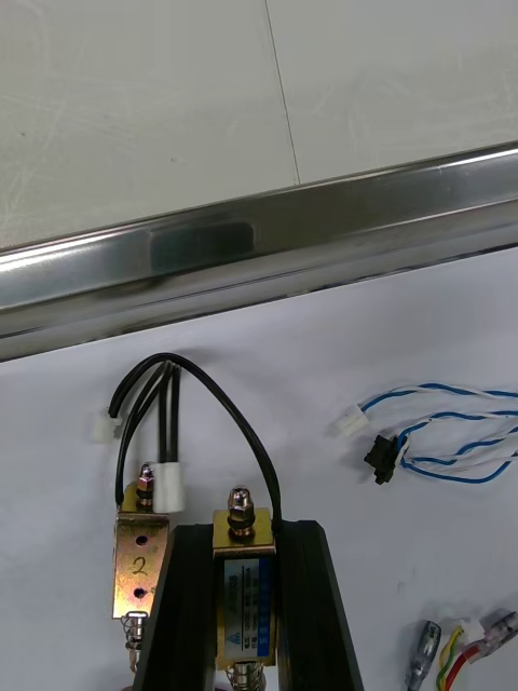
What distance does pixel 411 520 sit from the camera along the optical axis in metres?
0.131

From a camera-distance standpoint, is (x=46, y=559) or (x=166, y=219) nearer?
(x=166, y=219)

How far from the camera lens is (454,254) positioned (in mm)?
118

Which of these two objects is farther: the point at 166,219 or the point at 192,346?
the point at 192,346

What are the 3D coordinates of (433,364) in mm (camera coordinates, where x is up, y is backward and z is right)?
(-9, -124, 54)

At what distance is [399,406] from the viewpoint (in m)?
0.125

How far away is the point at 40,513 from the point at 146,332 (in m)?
0.059

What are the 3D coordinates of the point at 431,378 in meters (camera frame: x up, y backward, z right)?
(-0.013, -0.125, 0.054)

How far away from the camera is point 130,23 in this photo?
0.344ft

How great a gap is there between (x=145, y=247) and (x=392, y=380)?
8.0cm

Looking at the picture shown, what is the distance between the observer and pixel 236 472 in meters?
0.122

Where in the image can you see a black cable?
(236, 412)

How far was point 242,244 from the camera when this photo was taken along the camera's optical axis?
0.279 feet

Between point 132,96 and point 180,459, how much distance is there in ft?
0.318

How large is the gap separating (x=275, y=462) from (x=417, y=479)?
0.147ft

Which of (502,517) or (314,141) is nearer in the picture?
(314,141)

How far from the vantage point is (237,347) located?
0.383 feet

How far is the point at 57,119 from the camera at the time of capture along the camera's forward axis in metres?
0.106
